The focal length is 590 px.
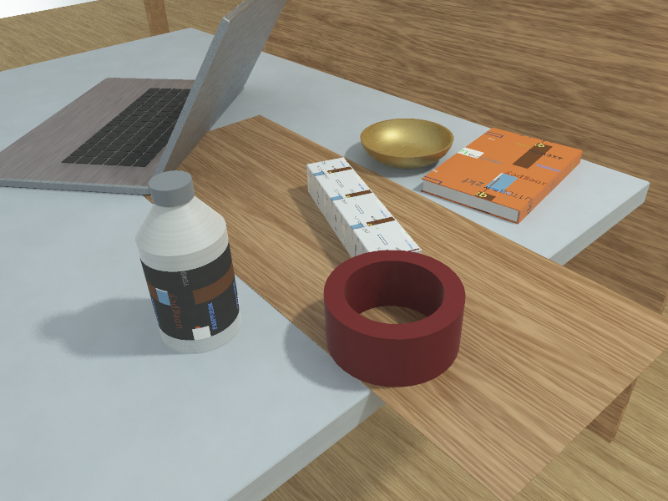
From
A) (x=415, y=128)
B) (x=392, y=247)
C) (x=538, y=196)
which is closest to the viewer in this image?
(x=392, y=247)

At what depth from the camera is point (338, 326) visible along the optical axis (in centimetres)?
42.4

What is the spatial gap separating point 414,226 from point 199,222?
0.258 metres

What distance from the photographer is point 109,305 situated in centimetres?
51.9

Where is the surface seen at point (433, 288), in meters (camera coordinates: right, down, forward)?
(0.079, 0.030, 0.468)

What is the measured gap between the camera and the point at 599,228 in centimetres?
61.6

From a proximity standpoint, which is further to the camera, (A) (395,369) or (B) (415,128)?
(B) (415,128)

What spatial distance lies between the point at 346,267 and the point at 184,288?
0.420ft

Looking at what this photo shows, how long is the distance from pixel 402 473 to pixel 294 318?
0.722m

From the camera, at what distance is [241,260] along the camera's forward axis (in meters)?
0.566

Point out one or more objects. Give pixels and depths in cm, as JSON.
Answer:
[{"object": "bottle", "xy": [188, 267], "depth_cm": 41.9}, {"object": "book", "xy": [503, 174], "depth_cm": 65.9}, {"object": "laptop", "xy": [140, 118], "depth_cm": 83.7}, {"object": "box", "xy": [355, 210], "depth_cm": 56.7}]

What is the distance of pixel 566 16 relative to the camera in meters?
0.863

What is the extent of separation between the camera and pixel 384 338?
40.4 centimetres

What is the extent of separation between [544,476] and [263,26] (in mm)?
916

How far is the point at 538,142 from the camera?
0.722 metres

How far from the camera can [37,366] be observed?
46.0 cm

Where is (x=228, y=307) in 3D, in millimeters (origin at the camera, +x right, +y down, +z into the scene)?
(-83, 45, 461)

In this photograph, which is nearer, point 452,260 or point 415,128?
point 452,260
